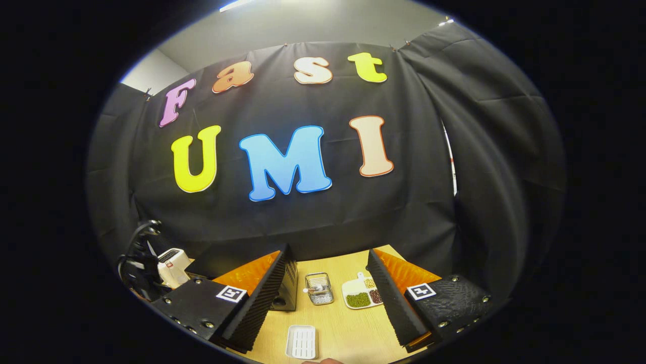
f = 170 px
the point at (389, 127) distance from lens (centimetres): 67.8
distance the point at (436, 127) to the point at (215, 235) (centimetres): 125.9
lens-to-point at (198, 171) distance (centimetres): 55.9
